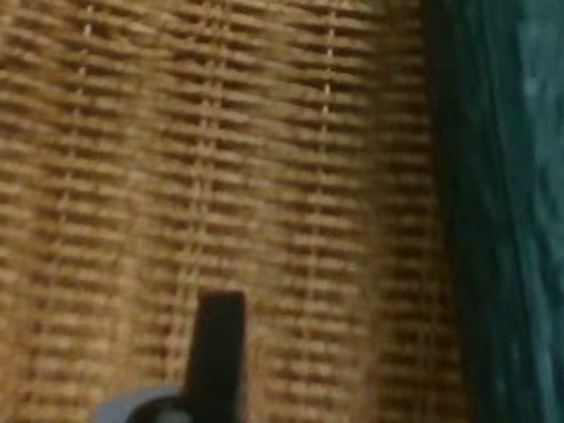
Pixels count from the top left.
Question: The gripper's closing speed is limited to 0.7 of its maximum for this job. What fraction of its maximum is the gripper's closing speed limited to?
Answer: 0.7 of its maximum

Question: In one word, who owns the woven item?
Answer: Unknown

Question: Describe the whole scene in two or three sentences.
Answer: A tan woven wicker surface fills most of the view, with rows of strands crossing thin upright ones. A dark green, textured strip runs down the right side. At the bottom, a dark upright piece and a rounded grey shape stick into view, probably part of the gripper.

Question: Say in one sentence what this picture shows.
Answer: It is a blurry close-up of a tan woven wicker surface with a dark green strip along the right side and a dark gripper-like part at the bottom.

Question: Need depth of the point at pixel x=524, y=131 from the camera.
Answer: 0.254 meters

